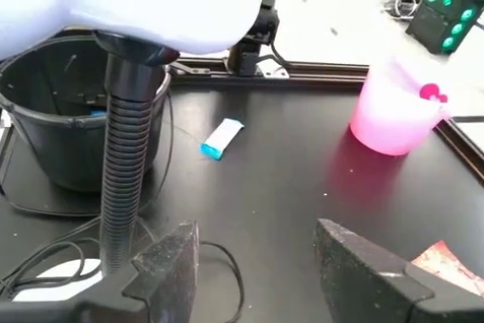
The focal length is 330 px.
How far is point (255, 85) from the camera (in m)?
0.62
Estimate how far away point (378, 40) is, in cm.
301.3
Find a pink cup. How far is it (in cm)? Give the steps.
Pixel: (396, 117)
Edge pixels: (364, 82), (420, 142)
Apparent size = √((420 − 364)² + (142 − 82)²) = 82 px
Actual size ≈ 12.9 cm
Distance = focal length × actual size ÷ apparent size = 330 × 12.9 ÷ 82 = 51.9 cm
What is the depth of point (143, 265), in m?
0.07
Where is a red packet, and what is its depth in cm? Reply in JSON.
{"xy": [436, 260], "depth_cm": 41.0}
